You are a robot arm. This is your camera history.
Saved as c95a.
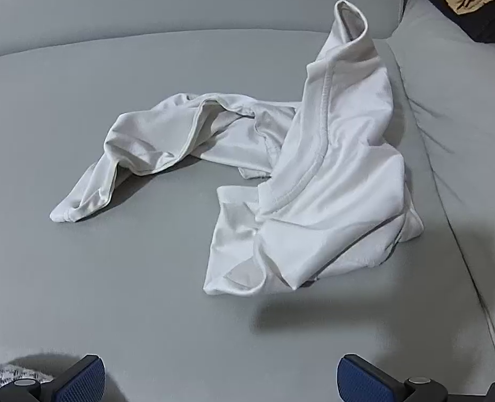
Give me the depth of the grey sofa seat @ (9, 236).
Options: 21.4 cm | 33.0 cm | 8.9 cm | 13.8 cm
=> 33.0 cm
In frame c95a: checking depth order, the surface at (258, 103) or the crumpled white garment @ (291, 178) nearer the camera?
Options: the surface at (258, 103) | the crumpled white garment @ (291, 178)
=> the crumpled white garment @ (291, 178)
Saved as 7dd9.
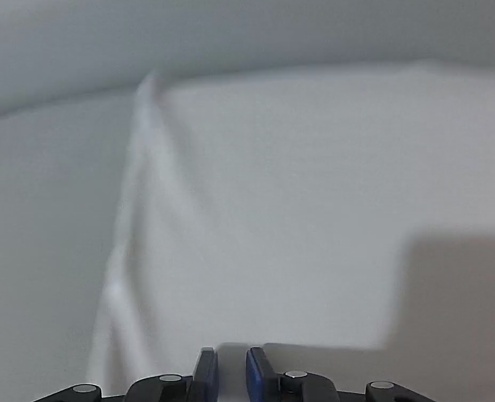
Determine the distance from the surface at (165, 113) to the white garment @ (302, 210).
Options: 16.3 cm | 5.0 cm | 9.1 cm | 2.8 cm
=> 16.3 cm
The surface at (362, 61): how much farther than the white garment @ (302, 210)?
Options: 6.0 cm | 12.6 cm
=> 12.6 cm
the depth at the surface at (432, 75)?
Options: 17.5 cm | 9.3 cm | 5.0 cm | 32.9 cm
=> 32.9 cm
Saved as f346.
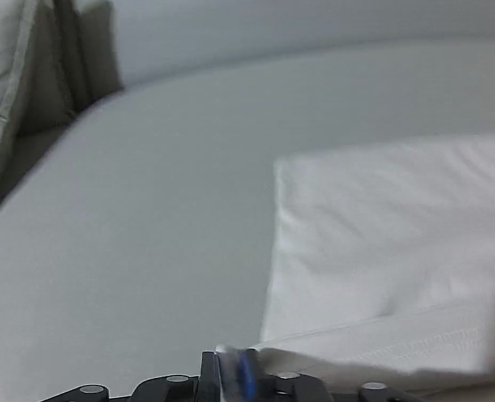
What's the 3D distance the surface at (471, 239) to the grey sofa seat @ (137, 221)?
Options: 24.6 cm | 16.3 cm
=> 24.6 cm
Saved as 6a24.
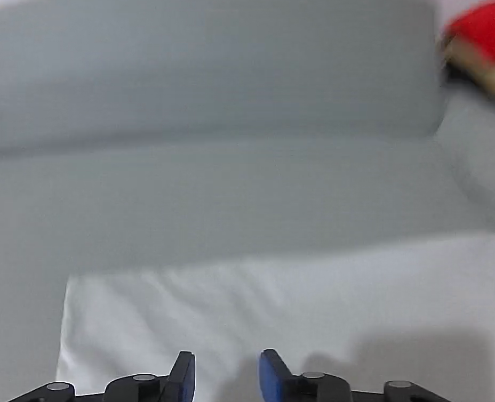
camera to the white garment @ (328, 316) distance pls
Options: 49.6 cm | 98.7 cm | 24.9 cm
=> 24.9 cm
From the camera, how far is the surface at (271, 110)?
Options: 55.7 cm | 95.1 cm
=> 55.7 cm
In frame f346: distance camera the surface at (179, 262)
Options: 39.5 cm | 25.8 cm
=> 25.8 cm
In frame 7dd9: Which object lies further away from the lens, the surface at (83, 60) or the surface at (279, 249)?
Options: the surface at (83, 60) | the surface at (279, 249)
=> the surface at (83, 60)
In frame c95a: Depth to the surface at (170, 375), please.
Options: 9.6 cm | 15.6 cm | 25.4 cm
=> 25.4 cm
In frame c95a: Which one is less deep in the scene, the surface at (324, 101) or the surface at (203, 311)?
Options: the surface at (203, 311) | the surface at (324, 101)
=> the surface at (203, 311)
